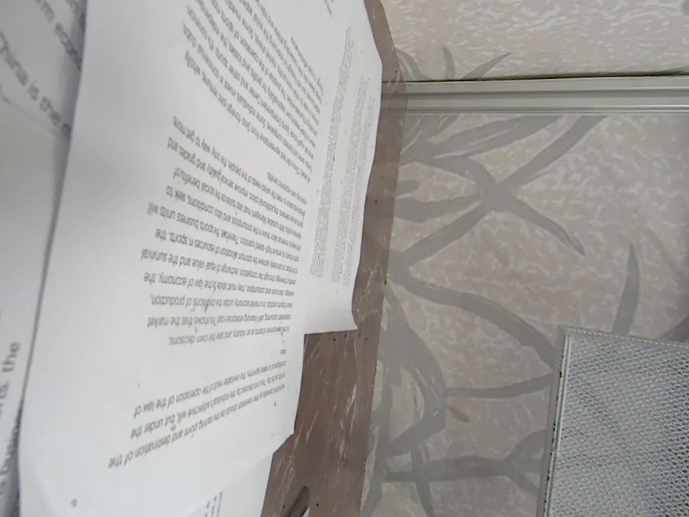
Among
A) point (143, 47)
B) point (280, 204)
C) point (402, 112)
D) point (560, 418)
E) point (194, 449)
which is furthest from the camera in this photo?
point (402, 112)

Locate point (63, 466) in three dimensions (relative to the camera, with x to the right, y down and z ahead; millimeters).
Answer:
(-61, 43, 98)

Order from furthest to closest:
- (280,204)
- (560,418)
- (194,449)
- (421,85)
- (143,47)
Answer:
1. (421,85)
2. (560,418)
3. (280,204)
4. (194,449)
5. (143,47)

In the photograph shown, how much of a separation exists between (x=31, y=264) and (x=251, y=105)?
0.115 m

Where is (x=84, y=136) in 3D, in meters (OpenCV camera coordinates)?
(-0.053, -0.024, 0.094)

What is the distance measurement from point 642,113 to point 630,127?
1.8 centimetres

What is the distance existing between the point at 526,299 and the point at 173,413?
64.3cm

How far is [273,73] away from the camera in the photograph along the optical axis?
0.655ft

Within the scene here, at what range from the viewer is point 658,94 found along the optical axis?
68.5cm

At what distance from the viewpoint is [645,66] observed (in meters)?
0.666

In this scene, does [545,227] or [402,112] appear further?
[545,227]

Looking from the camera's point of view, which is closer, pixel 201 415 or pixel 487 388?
pixel 201 415

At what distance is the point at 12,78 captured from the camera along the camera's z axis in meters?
0.075

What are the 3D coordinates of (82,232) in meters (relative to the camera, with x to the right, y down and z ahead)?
(-0.055, -0.005, 0.096)

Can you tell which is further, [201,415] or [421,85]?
[421,85]

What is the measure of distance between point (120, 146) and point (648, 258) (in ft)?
2.365

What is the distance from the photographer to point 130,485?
0.127 m

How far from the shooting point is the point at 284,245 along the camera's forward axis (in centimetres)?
24.0

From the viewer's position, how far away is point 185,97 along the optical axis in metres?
0.134

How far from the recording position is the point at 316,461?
1.250 ft

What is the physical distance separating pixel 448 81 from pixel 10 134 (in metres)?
0.695

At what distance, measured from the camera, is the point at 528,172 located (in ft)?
2.390

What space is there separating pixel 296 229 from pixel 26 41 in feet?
0.607
